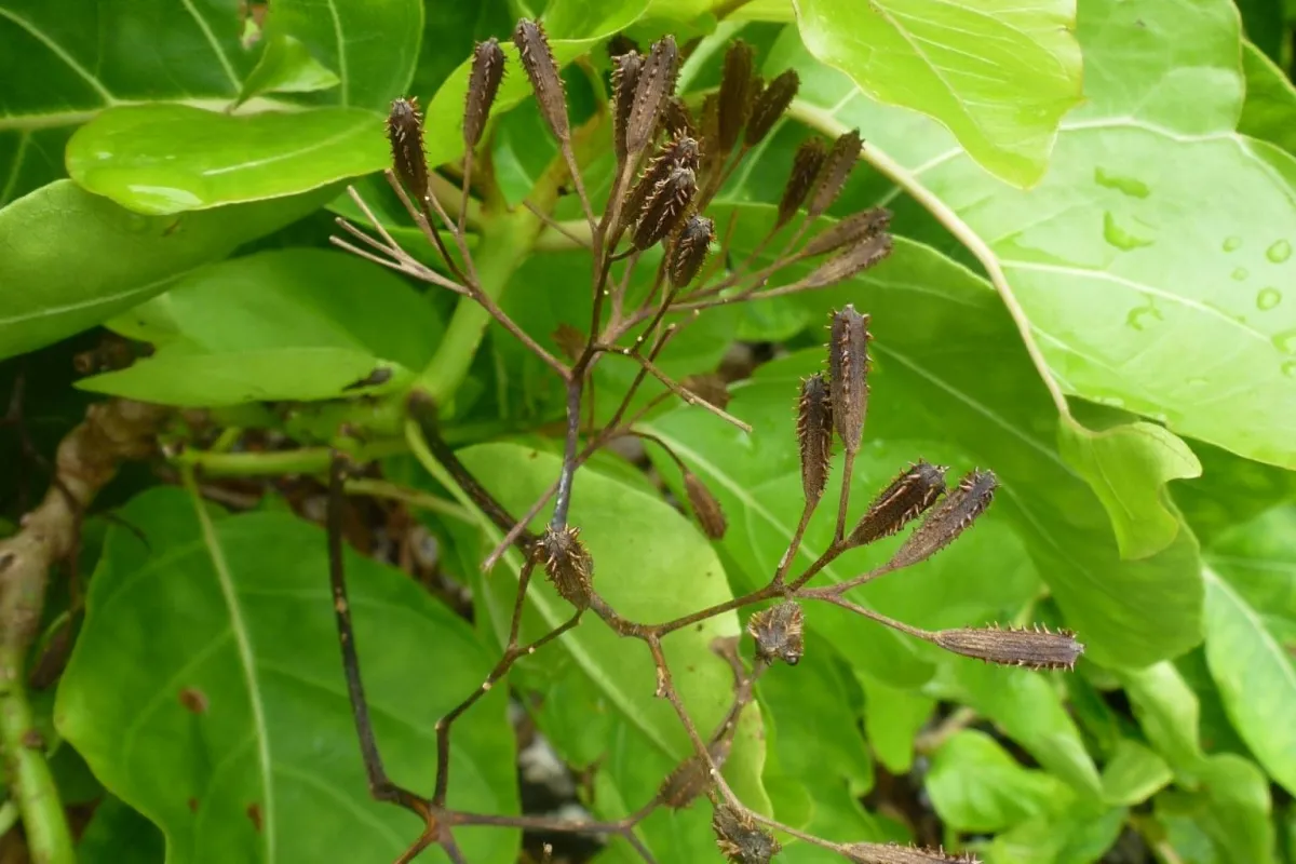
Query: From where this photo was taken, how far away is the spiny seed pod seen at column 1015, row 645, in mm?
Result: Approximately 123 millimetres.
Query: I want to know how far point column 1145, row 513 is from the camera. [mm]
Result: Approximately 146 millimetres.
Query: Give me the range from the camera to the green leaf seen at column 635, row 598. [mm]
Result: Approximately 159 millimetres.
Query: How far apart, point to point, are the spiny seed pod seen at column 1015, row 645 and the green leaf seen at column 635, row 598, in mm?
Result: Approximately 47 millimetres.
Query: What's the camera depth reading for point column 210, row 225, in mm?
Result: Approximately 141 millimetres.
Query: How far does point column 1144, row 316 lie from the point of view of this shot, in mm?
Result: Approximately 158 millimetres.
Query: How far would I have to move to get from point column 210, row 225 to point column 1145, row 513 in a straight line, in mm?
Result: Approximately 89 millimetres.
